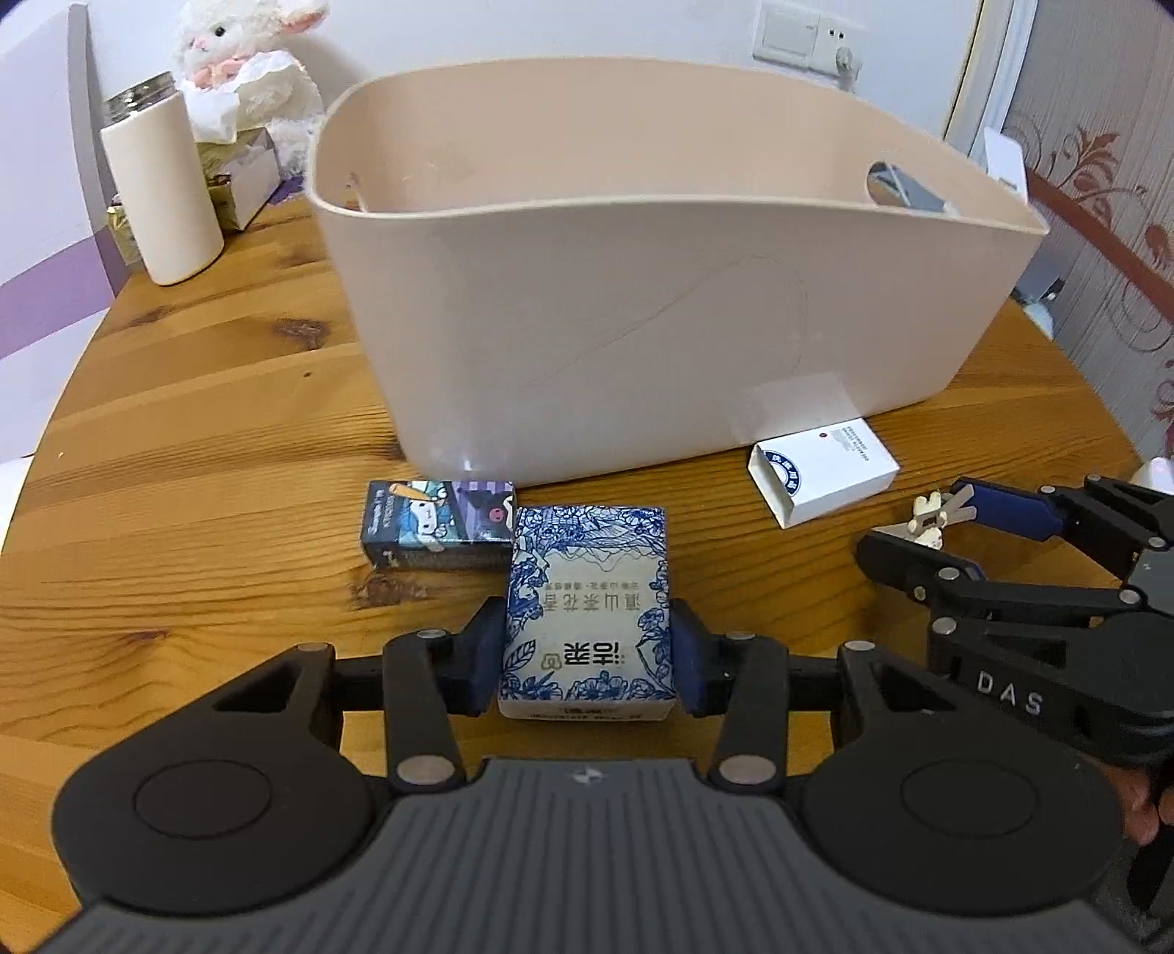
Q1. The left gripper takes the blue-and-white patterned box @ (588, 650) and the right gripper takes the beige plastic basket @ (593, 266), both held across their width. Which gripper is opened further, right arm or left arm?
A1. Right arm

Q2. Does the beige plastic basket @ (593, 266) need a bigger clear spot on the shelf than the white box @ (817, 472) before the robot sets it down?
A2. Yes

Q3. Of two statements, 'the white box @ (817, 472) is left of the centre' and 'the white box @ (817, 472) is right of the centre', which is true, the second or the first?
A3. The second

